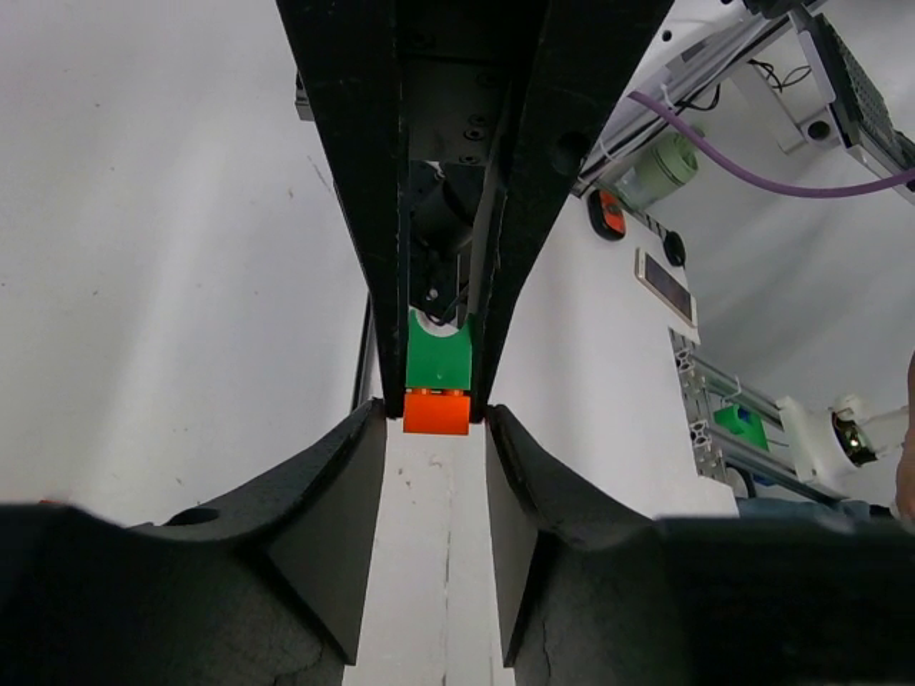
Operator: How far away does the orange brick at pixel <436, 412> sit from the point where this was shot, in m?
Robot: 0.138
